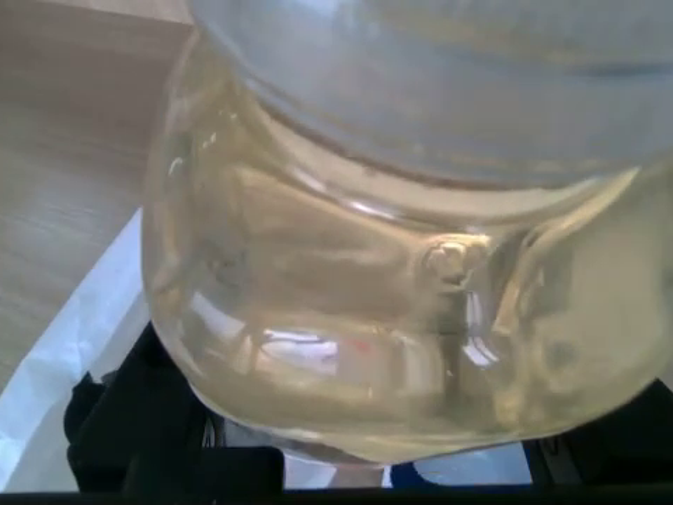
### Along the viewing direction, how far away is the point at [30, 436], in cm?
I'd say 21.8 cm.

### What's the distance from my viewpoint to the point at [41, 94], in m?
Around 0.529 m.

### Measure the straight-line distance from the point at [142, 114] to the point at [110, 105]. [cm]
The distance is about 4.6 cm.

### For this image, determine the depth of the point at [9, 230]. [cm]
Close to 44.5 cm.

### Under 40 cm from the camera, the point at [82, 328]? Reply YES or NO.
YES

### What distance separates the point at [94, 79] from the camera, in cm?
About 53.1 cm.

